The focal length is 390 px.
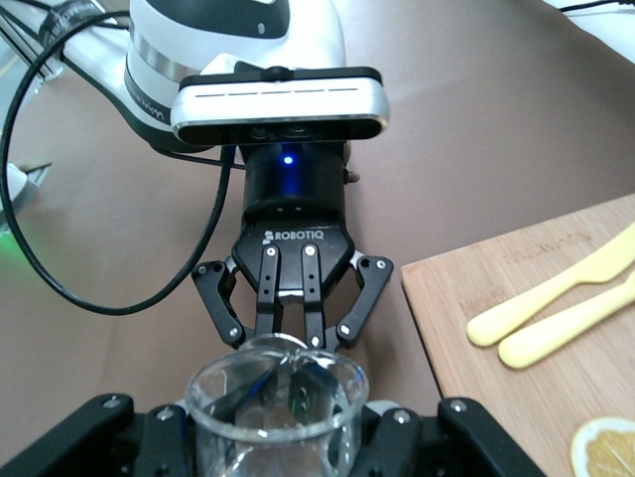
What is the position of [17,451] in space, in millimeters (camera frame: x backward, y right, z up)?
(-372, -294, -205)

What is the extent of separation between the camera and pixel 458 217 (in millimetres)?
387

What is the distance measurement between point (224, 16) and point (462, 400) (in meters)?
0.26

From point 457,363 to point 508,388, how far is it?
0.04m

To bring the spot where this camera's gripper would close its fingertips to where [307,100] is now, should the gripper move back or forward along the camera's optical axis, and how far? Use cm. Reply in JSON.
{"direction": "forward", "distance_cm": 4.1}

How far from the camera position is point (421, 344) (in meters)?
0.32

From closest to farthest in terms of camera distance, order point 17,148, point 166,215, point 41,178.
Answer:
point 166,215 → point 41,178 → point 17,148

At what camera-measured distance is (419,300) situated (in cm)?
32.3

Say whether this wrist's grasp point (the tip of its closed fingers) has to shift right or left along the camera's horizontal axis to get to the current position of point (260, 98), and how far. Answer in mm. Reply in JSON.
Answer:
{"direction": "left", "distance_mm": 21}

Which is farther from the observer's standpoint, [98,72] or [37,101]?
[37,101]

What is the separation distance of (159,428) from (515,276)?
0.29 m

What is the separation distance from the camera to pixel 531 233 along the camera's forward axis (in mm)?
332

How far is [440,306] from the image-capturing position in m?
0.31

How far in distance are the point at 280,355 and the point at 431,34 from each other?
653 mm

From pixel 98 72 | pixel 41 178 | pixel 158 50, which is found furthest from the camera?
pixel 41 178

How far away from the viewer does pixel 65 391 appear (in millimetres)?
400

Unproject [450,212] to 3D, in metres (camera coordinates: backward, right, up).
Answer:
(-0.393, 0.134, 0.029)

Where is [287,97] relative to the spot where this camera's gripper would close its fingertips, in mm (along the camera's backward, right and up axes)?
(-41, -7, 136)

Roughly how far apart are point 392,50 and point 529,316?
51.5cm

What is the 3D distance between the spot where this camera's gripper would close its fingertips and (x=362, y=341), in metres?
0.18

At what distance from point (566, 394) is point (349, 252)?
17.0 centimetres

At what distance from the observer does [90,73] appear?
1.003ft

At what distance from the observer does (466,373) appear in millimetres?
276

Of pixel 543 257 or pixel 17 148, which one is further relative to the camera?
pixel 17 148

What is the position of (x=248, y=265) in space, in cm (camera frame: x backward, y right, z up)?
(-24.3, -4.5, -1.6)

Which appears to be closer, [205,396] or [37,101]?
[205,396]

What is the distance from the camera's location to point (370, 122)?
21.5 cm
